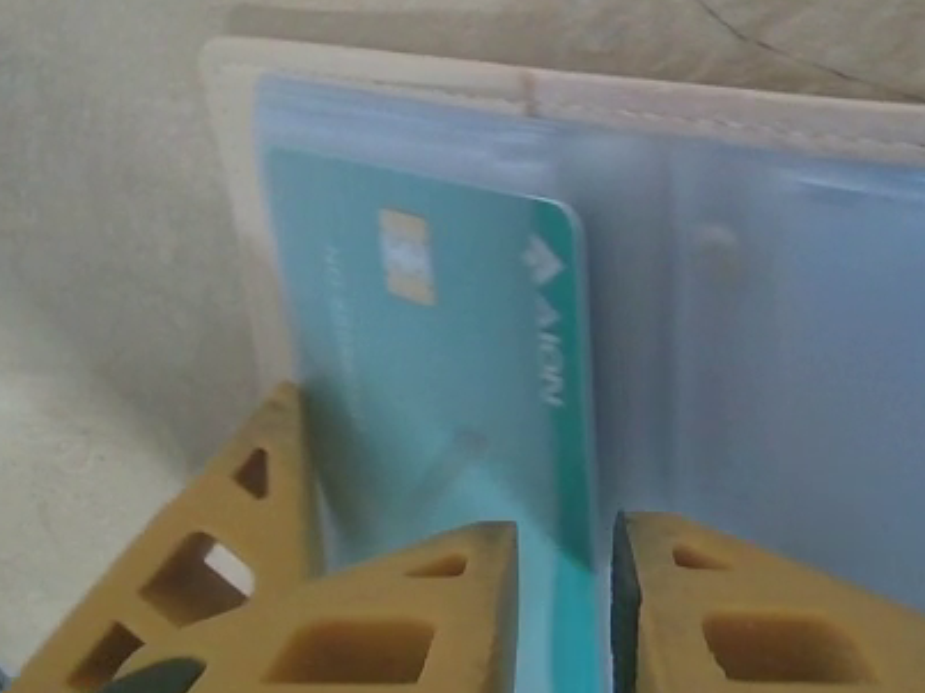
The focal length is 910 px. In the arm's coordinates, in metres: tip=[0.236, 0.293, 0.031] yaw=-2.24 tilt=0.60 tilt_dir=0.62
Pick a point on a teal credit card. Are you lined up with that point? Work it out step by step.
Teal credit card: at (437, 294)
Going straight down, the gripper lands at: (620, 509)
Error right in the picture ≈ -0.023 m
Error up in the picture ≈ 0.021 m
Picture right, in the arm's axes = (cos(yaw), sin(yaw)) = (cos(-2.24), sin(-2.24)) = (-0.620, -0.784)
Picture up, in the arm's axes = (-sin(yaw), cos(yaw)) = (0.784, -0.620)
Move = error right × picture right + error up × picture up = -0.023 × (-0.620, -0.784) + 0.021 × (0.784, -0.620) = (0.031, 0.005) m
New position = tip + move = (0.236, 0.293) + (0.031, 0.005) = (0.267, 0.298) m
Distance to move = √(0.031² + 0.005²) = 0.031 m
Lined up (within 0.02 m)? 0.031 ≥ 0.02, so no
